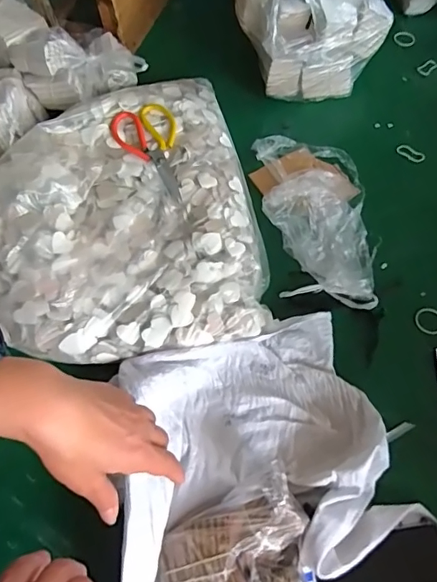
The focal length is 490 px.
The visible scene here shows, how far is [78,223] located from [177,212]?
0.156 meters

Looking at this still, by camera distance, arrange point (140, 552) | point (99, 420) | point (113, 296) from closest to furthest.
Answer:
point (99, 420) → point (140, 552) → point (113, 296)

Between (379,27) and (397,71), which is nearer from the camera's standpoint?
(379,27)

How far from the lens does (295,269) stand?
2.755ft

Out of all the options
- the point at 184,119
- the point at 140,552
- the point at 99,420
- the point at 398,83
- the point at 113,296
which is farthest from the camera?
the point at 398,83

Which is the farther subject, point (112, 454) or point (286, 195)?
point (286, 195)

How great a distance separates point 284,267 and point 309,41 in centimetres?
40.8

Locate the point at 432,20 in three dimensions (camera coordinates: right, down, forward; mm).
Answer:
(517, -662, 1112)

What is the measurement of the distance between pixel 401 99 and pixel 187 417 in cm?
77.7

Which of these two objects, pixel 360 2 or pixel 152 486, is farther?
pixel 360 2

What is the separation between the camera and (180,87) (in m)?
0.913

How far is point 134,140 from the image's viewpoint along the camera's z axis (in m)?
0.843

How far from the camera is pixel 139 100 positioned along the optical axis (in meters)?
0.860

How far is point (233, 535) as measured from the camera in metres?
0.629

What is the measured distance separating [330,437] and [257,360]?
0.146m

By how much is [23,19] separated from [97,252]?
57.5 centimetres

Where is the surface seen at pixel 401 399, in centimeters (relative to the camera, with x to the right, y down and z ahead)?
(26.6, 14.8, 75.1)

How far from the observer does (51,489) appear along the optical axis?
2.426ft

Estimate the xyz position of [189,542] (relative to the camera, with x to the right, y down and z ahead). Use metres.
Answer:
(-0.035, 0.291, 0.637)

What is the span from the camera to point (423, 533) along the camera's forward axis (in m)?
0.685

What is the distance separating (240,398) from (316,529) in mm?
190

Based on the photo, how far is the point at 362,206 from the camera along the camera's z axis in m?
0.880

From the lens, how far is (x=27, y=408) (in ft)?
1.199
